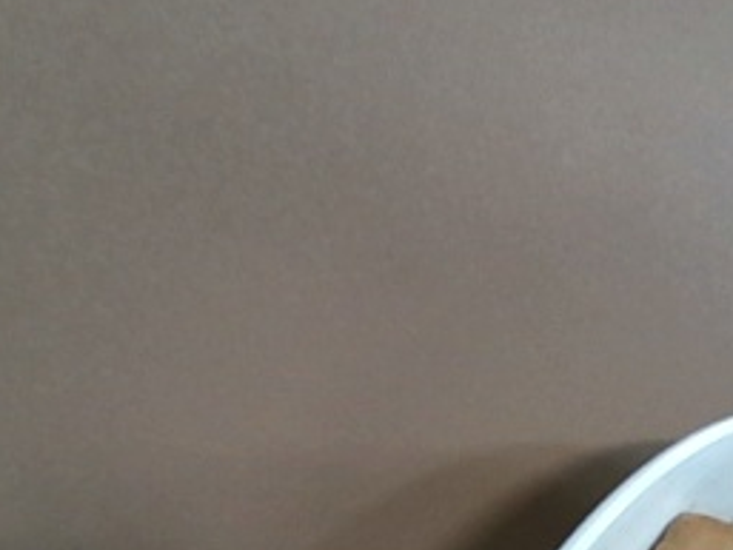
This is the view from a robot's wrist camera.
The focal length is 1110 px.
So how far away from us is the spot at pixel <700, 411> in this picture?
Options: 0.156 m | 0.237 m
0.237 m
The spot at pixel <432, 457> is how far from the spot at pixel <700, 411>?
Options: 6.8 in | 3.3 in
3.3 in
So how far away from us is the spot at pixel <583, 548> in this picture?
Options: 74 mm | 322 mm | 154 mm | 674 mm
154 mm
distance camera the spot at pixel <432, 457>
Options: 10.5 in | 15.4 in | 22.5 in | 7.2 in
7.2 in
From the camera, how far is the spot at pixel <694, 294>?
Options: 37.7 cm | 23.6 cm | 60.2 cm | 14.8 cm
23.6 cm
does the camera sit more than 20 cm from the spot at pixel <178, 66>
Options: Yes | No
No
